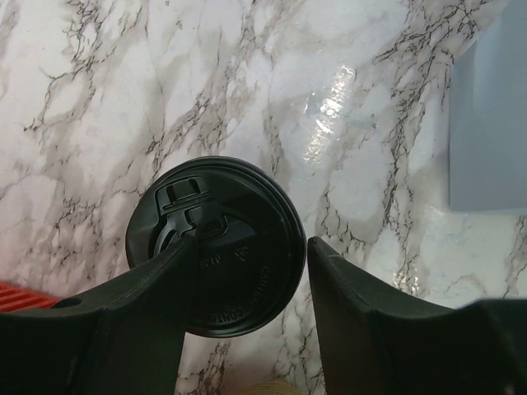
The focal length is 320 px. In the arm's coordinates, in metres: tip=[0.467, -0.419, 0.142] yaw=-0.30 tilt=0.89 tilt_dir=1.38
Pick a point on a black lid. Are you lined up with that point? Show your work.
Black lid: at (216, 199)
Spot straight below the gripper: (251, 242)
Error right in the picture ~ -0.015 m
Error up in the picture ~ 0.019 m
Picture right, in the arm's axes = (cos(yaw), sin(yaw)) = (cos(-0.30), sin(-0.30)) = (0.955, -0.296)
Picture up, in the arm's axes = (-sin(yaw), cos(yaw)) = (0.296, 0.955)
Move = error right * picture right + error up * picture up = -0.015 * (0.955, -0.296) + 0.019 * (0.296, 0.955) = (-0.009, 0.023) m
Goal = tip + move = (0.467, -0.419) + (-0.009, 0.023) = (0.458, -0.396) m
Distance to move = sqrt((-0.009)**2 + 0.023**2) = 0.025 m
Lined up (within 0.02 m)? 0.025 >= 0.02, so no
